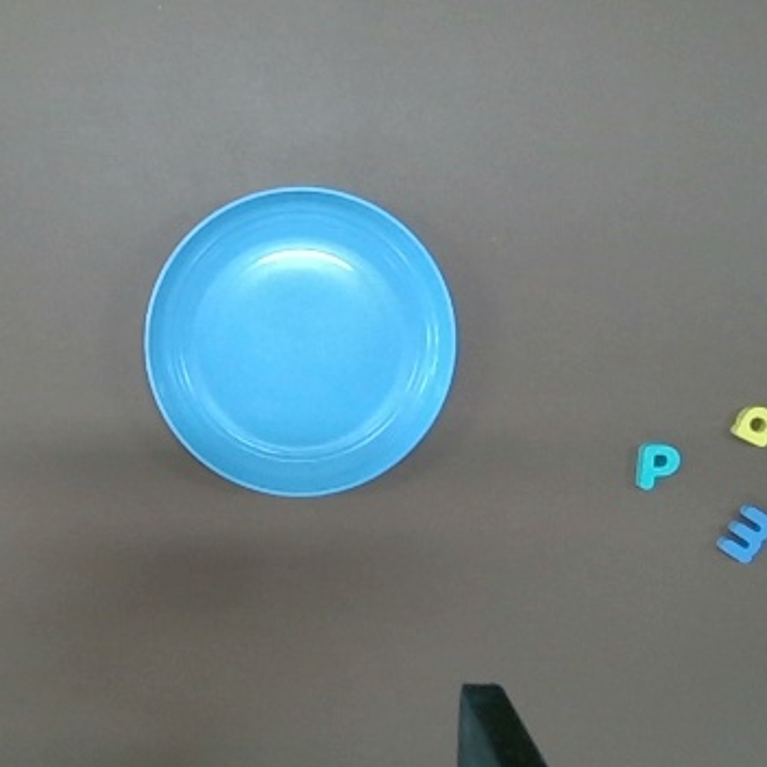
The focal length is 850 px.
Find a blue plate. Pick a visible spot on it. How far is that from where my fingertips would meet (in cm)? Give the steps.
Where the fingertips would meet: pixel (213, 703), depth ≈ 16.4 cm
Blue plate: pixel (299, 332), depth ≈ 55.5 cm
Ahead = object depth - fingertip depth = 55.5 - 16.4 = 39.1 cm
Right of the fingertips ≈ 3.2 cm
Down from the fingertips ≈ -9.6 cm
Total distance = √(ahead² + right² + down²) = √(39.1² + 3.2² + (-9.6)²) = 40.4 cm
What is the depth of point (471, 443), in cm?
57.1
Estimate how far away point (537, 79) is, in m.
0.54
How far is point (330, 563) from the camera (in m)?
0.58
